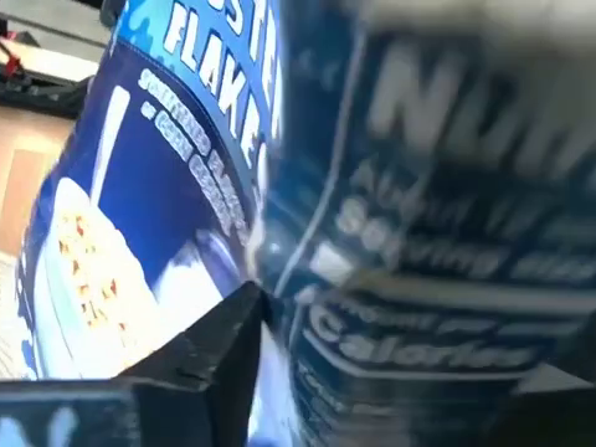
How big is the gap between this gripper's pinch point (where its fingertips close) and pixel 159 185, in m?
0.067

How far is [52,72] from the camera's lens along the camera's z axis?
562mm

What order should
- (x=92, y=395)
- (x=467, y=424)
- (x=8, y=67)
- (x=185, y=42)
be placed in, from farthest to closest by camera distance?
(x=8, y=67) > (x=185, y=42) > (x=467, y=424) > (x=92, y=395)

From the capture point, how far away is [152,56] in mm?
132

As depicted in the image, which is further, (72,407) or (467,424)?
(467,424)

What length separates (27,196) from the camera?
415 millimetres

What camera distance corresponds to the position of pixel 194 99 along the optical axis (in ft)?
0.398

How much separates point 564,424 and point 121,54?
6.27 inches

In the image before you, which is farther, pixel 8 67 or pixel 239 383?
pixel 8 67

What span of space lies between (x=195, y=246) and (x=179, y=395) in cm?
8.6

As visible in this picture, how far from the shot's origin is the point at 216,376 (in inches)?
2.32

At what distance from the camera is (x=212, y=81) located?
0.116 meters

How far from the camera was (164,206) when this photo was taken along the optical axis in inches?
5.27

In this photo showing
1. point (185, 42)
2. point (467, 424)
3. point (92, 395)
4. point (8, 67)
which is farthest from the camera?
point (8, 67)

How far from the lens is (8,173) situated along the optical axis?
0.424 m

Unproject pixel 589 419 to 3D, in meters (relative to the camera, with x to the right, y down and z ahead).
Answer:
(0.030, 0.020, 0.041)

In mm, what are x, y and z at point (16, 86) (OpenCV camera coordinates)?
(-361, -176, 499)

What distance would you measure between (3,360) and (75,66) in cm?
47.1

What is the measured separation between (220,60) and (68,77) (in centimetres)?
57.5

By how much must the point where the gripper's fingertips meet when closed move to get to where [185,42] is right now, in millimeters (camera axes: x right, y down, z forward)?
(-40, -75, 12)

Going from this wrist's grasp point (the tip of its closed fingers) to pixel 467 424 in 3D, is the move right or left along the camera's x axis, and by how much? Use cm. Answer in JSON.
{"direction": "right", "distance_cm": 2.0}

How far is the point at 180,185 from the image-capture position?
0.129 m

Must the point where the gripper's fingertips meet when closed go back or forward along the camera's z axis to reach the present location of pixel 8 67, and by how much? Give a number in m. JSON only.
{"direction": "forward", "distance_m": 0.397}

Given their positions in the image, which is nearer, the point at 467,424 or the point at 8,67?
the point at 467,424

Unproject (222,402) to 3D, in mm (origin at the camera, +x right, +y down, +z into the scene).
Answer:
(-12, 28, 63)

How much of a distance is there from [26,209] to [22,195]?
2.2cm

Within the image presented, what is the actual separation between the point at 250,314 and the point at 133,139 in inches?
3.52
